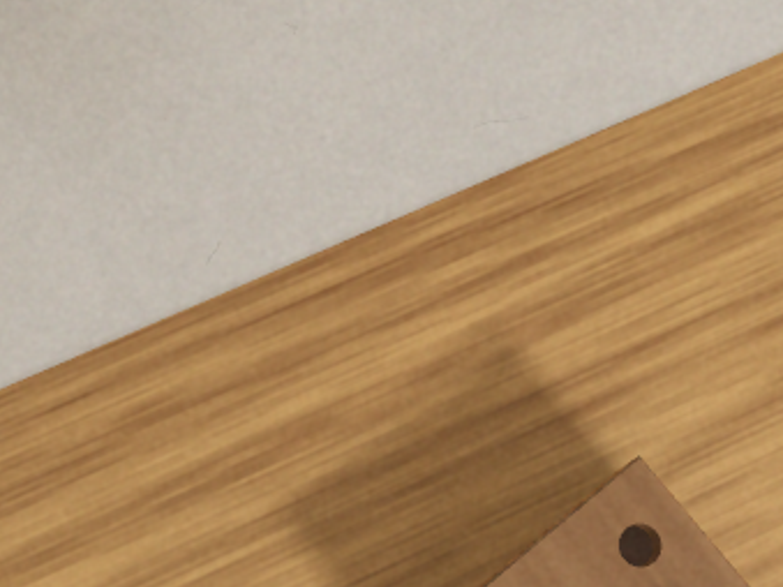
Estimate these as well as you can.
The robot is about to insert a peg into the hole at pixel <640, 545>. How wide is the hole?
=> 0.8 centimeters
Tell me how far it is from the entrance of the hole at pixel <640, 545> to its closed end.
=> 1.0 centimeters
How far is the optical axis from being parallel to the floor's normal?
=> 15 deg
